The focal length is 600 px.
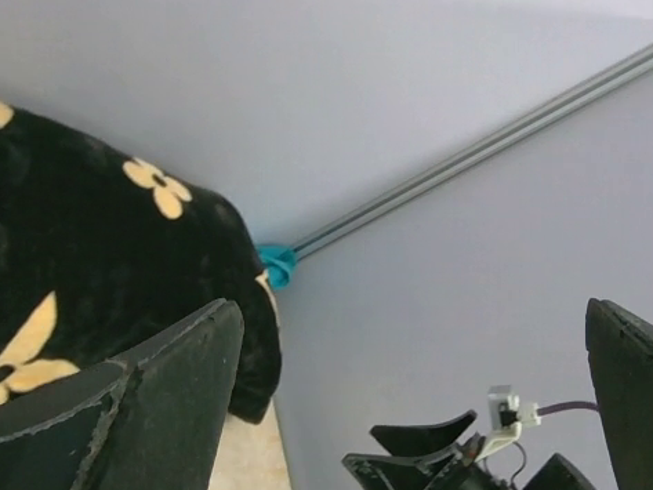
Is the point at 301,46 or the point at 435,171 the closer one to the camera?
the point at 301,46

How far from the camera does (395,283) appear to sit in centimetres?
108.9

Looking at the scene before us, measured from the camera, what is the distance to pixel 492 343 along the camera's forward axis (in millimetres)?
963

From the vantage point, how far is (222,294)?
2.505ft

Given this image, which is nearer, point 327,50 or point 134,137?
point 327,50

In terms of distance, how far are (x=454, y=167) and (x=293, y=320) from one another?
432 millimetres

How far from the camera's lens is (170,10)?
666mm

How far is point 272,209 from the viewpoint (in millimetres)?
1082

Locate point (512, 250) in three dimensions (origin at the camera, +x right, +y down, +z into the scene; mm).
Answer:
(316, 10, 980)

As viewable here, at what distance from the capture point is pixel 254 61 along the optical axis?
2.491 feet

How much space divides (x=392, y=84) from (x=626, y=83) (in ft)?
1.369

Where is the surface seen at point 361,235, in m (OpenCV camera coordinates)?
(0.069, -0.019, 1.155)

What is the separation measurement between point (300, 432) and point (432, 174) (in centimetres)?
52.5

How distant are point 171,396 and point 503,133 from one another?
1008 mm

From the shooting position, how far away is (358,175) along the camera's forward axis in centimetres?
105.4

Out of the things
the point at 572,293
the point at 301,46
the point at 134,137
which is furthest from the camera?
the point at 572,293

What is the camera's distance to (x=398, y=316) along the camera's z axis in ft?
3.513

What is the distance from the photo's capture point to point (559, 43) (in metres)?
0.861

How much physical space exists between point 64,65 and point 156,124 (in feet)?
0.477

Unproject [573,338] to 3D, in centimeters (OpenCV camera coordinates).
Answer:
(5.4, 2.1, 12.5)

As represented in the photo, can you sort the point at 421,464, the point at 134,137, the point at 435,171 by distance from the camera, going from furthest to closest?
the point at 435,171, the point at 134,137, the point at 421,464

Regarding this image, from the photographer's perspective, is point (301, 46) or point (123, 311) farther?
point (301, 46)

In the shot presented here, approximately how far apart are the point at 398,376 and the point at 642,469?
3.201 ft
